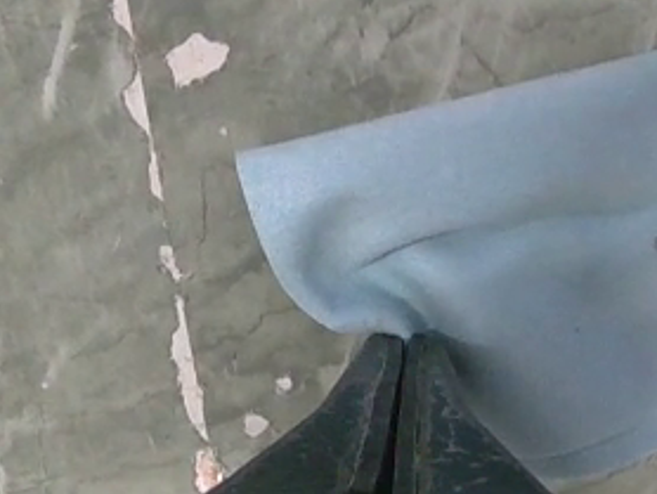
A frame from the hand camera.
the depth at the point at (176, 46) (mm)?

136 mm.

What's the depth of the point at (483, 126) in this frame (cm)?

13.9 cm.

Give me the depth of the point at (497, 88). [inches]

5.5 in.

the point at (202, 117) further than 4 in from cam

Yes.

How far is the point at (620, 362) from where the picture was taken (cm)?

15.2 cm.

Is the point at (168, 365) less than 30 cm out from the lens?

Yes.

